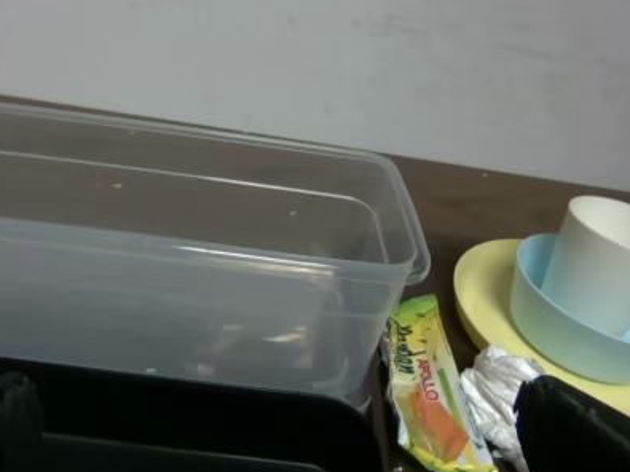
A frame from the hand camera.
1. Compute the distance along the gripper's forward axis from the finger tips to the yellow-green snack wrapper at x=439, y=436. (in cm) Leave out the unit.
12.7
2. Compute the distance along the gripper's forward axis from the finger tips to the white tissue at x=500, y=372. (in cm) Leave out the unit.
15.3
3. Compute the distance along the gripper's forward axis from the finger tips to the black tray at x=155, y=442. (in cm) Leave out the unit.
11.1
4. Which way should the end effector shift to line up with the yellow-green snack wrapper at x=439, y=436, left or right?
right
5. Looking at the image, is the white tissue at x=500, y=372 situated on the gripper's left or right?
right
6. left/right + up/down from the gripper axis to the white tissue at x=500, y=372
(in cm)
12.5 to the right; 13.1 down
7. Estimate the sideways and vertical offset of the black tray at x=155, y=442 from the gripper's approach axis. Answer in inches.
2.4 to the left; 5.5 down
